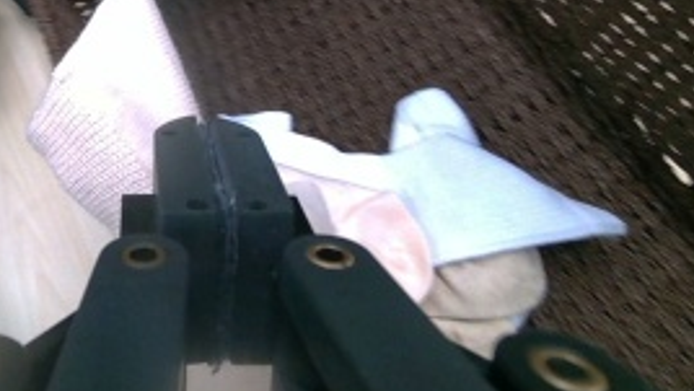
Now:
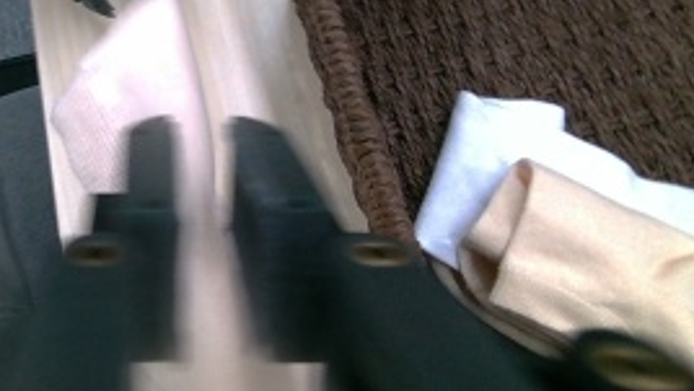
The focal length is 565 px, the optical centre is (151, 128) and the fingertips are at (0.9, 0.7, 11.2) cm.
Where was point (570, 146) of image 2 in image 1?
[293, 140]
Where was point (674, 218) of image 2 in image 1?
[356, 177]
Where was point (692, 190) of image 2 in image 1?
[373, 154]
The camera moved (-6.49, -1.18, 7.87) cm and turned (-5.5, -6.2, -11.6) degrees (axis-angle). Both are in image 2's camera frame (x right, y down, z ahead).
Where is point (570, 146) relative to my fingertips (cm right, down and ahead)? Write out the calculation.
Match in image 1: (293, 140)
Lens distortion: small
With the camera's turn undone = (293, 140) rotated by (5.5, 6.2, 11.6) degrees = (360, 121)
Parallax in x = 360 - 570 = -210 px
Pixels from centre = 360 - 151 = 209 px
Depth = (focal length * move right - pixels from centre * move ahead) / parallax = (565 * (-6.49) - 209 * 7.87) / (-210) = (-3666.85 - 1644.83) / (-210) = -5311.68 / (-210) = 25.3 cm
Right of the camera ~ 19.0 cm
Down from the camera ~ 0.8 cm
From the fingertips = (right, down, depth) - fingertips = (19.0, 0.8, 25.3) - (0.9, 0.7, 11.2) = (18.1, 0.1, 14.1) cm
Between the fingers? no
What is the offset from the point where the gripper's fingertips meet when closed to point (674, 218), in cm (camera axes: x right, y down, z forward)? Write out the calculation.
Match in image 1: (356, 177)
Lens distortion: small
With the camera's turn undone = (356, 177) rotated by (5.5, 6.2, 11.6) degrees = (417, 172)
Parallax in x = 417 - 674 = -257 px
Pixels from centre = 417 - 151 = 266 px
Depth = (focal length * move right - pixels from centre * move ahead) / parallax = (565 * (-6.49) - 266 * 7.87) / (-257) = (-3666.85 - 2093.42) / (-257) = -5760.27 / (-257) = 22.4 cm
Right of the camera ~ 20.9 cm
Down from the camera ~ 3.6 cm
From the fingertips = (right, down, depth) - fingertips = (20.9, 3.6, 22.4) - (0.9, 0.7, 11.2) = (20.0, 2.9, 11.2) cm
Between the fingers? no
